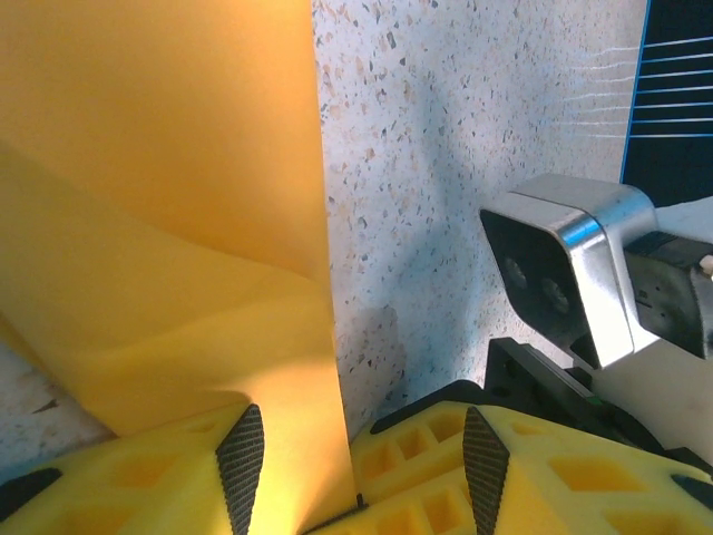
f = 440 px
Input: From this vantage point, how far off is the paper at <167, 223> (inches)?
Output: 3.0 in
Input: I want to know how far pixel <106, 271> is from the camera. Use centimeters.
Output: 6.6 cm
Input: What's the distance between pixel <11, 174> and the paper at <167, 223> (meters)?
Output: 0.023 m
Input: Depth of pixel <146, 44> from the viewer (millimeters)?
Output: 69 mm
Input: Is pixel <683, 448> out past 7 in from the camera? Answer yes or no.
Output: No
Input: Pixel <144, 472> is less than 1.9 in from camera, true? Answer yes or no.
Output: No
